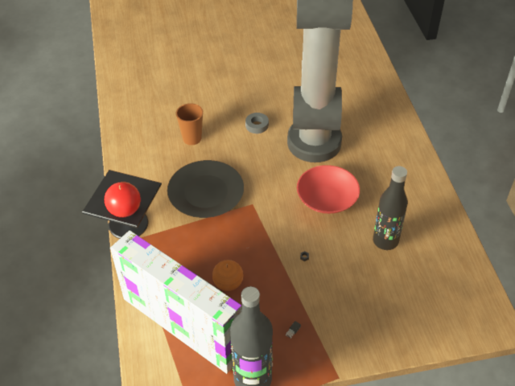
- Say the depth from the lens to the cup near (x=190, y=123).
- Around 5.9 feet
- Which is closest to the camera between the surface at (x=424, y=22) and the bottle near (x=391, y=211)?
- The bottle near (x=391, y=211)
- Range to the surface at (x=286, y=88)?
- Around 6.6 feet
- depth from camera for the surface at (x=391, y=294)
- Around 5.2 feet
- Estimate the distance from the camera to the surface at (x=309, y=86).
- Around 5.6 feet
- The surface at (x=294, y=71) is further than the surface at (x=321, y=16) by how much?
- Around 1.8 feet
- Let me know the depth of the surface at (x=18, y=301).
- Around 8.8 feet
